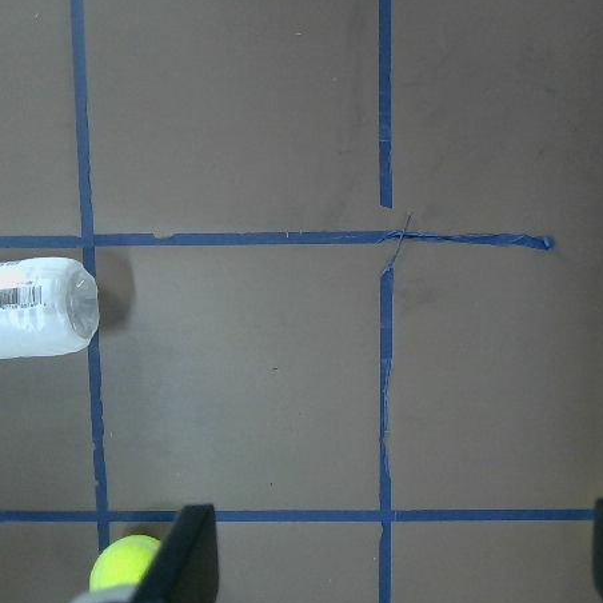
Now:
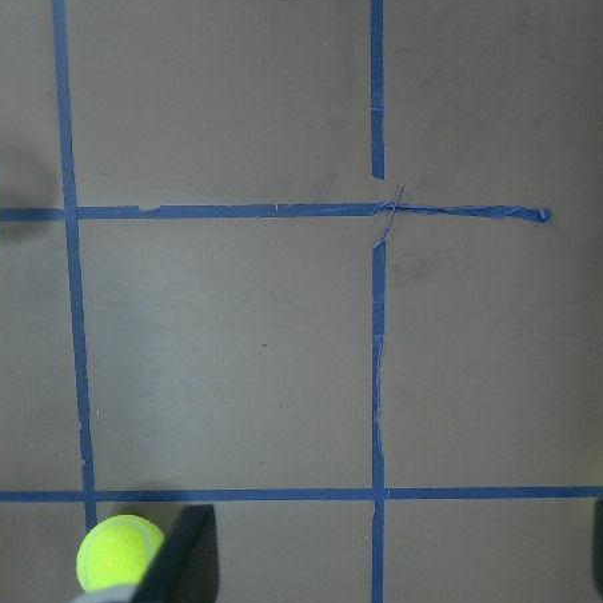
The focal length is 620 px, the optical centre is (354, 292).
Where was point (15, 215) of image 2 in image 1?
[34, 242]
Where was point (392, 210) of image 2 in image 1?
[400, 237]
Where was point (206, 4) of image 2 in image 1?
[220, 40]
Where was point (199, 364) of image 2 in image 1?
[210, 387]
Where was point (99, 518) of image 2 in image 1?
[112, 538]
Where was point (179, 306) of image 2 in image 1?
[192, 330]
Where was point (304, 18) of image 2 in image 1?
[315, 53]
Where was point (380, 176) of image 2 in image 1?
[388, 205]
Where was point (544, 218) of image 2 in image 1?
[548, 246]
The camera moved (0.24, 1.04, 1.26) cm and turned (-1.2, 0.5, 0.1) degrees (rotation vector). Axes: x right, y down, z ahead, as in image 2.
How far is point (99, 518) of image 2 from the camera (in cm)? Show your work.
Match in image 1: (112, 538)
Lens distortion: small
Without the rotation = (112, 538) rotated by (1.2, -0.5, -0.1) degrees = (108, 524)
Parallax in x = 108 - 99 = 9 px, too small to triangulate
Estimated depth ~ 53.4 cm
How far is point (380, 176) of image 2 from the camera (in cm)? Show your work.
Match in image 1: (388, 205)
Lens distortion: small
Without the rotation = (388, 205) rotated by (1.2, -0.5, -0.1) degrees = (383, 192)
Parallax in y = 192 - 176 = 16 px
Pixels from centre = 192 - 292 = -100 px
Depth = (focal length * move down - pixels from centre * move ahead) / parallax = (620 * 1.04 - (-100) * 1.26) / 16 = (644.8 - (-126)) / 16 = 770.8 / 16 = 48.2 cm
